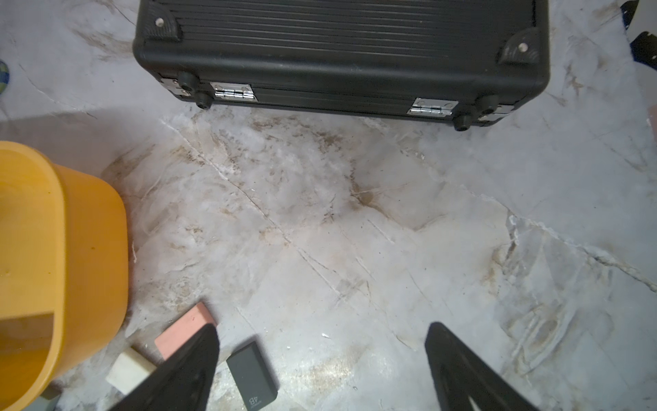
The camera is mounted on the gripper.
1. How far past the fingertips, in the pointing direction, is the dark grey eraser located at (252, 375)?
The axial distance from the jaws to the dark grey eraser located at (252, 375) is 4.7 cm.
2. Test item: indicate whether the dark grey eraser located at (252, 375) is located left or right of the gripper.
To bring the tool in line with the dark grey eraser located at (252, 375), nudge it left.
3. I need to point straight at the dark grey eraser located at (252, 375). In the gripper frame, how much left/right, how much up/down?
The in-plane displacement from the gripper axis to the dark grey eraser located at (252, 375) amounts to 5.9 cm left and 11.2 cm down.
